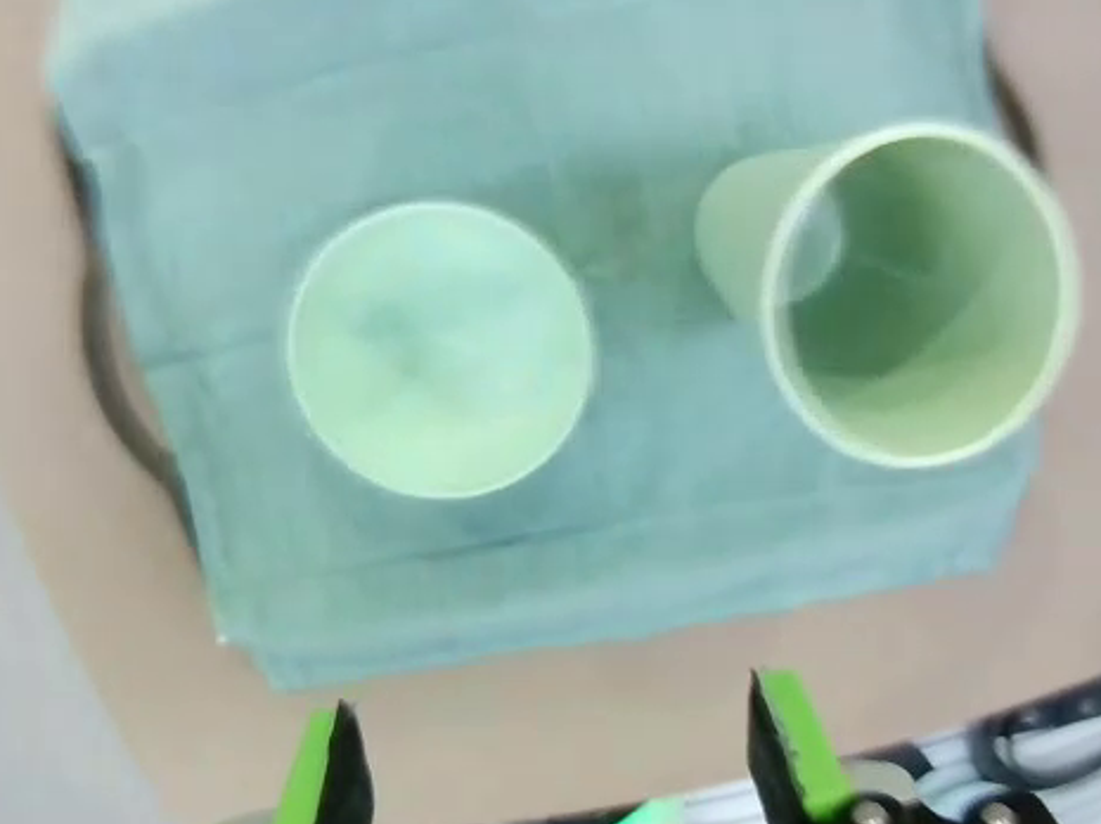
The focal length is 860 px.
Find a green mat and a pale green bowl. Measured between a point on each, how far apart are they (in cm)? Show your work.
Green mat: pixel (524, 41), depth ≈ 32.2 cm
Pale green bowl: pixel (441, 351), depth ≈ 34.5 cm
Gap across the image ≈ 12.8 cm
Depth gap = 34.5 − 32.2 = 2.3 cm
Total distance = √(gap across the image² + depth gap²) = √(12.8² + 2.3²) = 13.0 cm
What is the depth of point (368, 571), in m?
0.385
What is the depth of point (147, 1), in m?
0.304
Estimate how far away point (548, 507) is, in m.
0.379
